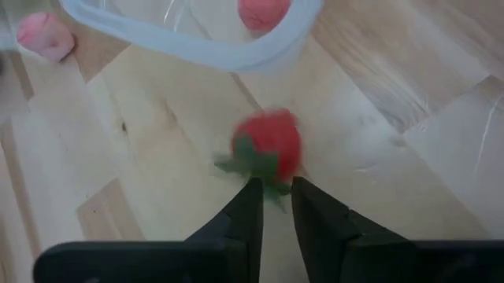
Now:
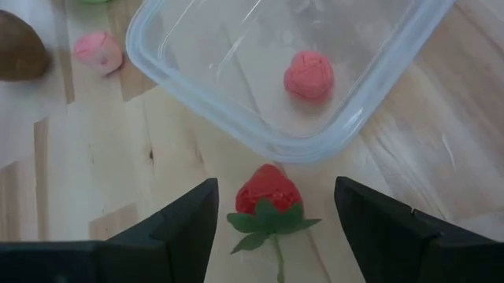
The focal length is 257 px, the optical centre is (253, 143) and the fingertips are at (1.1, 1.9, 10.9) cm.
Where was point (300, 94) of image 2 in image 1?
[256, 20]
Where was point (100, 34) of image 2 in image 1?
[41, 14]
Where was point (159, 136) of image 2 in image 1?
[128, 106]
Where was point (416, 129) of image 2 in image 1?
[380, 31]
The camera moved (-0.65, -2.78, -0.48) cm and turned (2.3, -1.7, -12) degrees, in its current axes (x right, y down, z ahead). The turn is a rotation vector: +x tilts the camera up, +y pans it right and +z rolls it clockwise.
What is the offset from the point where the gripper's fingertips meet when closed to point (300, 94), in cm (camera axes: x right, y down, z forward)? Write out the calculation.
Match in image 1: (256, 20)
Lens distortion: small
Corrected for the turn = (256, 20) rotated by (-2.3, 1.7, 12) degrees = (288, 36)
Disparity in y = 36 - 94 = -58 px
Pixels from centre = 36 - 143 = -107 px
Depth = (focal length * move down - pixels from centre * move ahead) / disparity = (257 * (-2.78) - (-107) * (-0.48)) / (-58) = (-714.46 - 51.36) / (-58) = -765.82 / (-58) = 13.2 cm
Right of the camera = (x - centre x) * depth / focal length = (300 - 253) * 13.2 / 257 = 2.4 cm
Down from the camera = (y - centre y) * depth / focal length = (94 - 143) * 13.2 / 257 = -2.5 cm
From the fingertips = (right, down, depth) - fingertips = (2.4, -2.5, 13.2) - (1.1, 1.9, 10.9) = (1.3, -4.4, 2.3) cm
Between the fingers? no
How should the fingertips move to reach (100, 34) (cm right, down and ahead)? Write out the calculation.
Match in image 1: (41, 14)
Lens distortion: small
Corrected for the turn = (41, 14) rotated by (-2.3, 1.7, 12) degrees = (87, -9)
Disparity in y = -9 - 34 = -43 px
Pixels from centre = -9 - 143 = -152 px
Depth = (focal length * move down - pixels from centre * move ahead) / disparity = (257 * (-2.78) - (-152) * (-0.48)) / (-43) = (-714.46 - 72.96) / (-43) = -787.42 / (-43) = 18.3 cm
Right of the camera: about -11.0 cm
Down from the camera: about -7.9 cm
From the fingertips = (right, down, depth) - fingertips = (-11.0, -7.9, 18.3) - (1.1, 1.9, 10.9) = (-12.1, -9.8, 7.4) cm
Between the fingers? no
